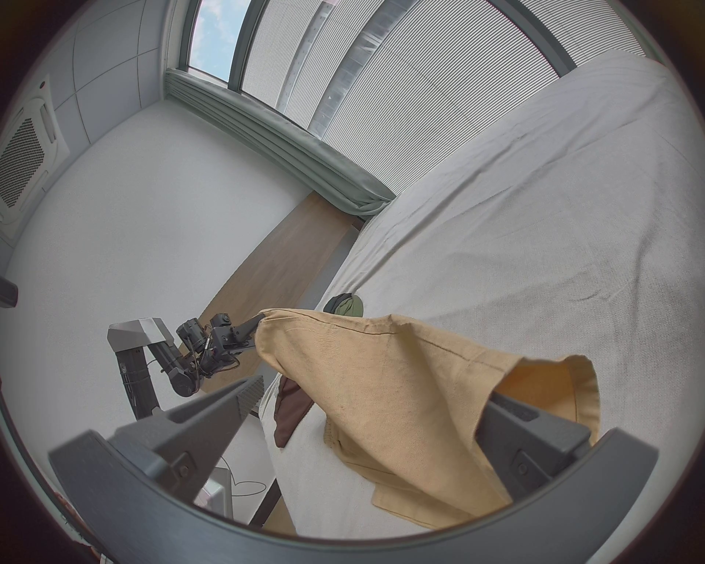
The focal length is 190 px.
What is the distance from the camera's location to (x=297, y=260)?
1.131 meters

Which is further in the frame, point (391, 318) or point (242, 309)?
point (242, 309)

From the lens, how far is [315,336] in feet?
0.791

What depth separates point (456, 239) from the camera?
0.377 m

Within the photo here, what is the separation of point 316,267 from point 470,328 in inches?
40.62

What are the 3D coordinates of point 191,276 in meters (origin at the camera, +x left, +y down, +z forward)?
(0.883, -0.034, 0.847)

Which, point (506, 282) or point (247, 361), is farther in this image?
point (247, 361)

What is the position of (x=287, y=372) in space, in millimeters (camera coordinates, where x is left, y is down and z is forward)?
(90, 124, 240)

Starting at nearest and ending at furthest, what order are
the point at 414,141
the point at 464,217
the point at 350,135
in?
1. the point at 464,217
2. the point at 414,141
3. the point at 350,135

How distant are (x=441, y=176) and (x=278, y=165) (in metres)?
1.195

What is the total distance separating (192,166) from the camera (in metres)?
0.976

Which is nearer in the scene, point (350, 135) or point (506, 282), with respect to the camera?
point (506, 282)

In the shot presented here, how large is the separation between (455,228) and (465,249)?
0.307 ft

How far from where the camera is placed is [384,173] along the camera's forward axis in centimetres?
116.6

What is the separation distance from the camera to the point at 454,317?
269 mm

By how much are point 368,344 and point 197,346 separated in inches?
14.81

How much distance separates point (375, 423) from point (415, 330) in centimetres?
9.7

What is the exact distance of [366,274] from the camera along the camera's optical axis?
2.276 ft

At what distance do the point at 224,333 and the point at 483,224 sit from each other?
0.544m

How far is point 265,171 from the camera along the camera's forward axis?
4.049 feet

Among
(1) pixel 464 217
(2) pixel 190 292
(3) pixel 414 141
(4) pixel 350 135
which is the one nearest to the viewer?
(1) pixel 464 217

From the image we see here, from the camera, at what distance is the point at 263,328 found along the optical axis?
289mm

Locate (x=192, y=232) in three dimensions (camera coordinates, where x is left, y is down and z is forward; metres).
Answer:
(0.951, -0.300, 0.904)
